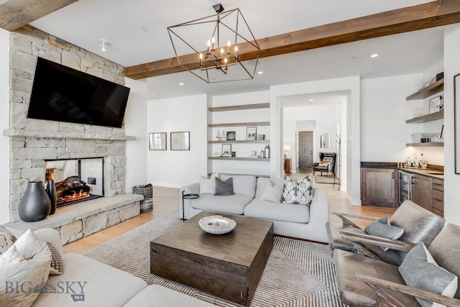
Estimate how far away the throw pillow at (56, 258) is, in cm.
139.6
